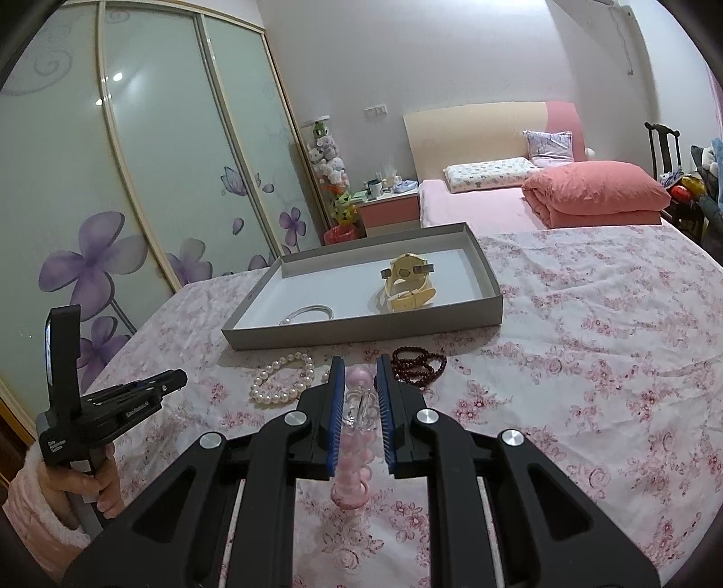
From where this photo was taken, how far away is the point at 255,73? Roughly 1467 mm.
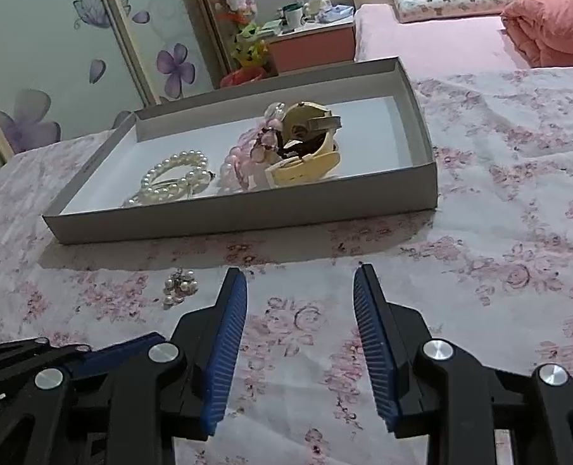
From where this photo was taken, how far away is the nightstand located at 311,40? Roughly 1758 mm.
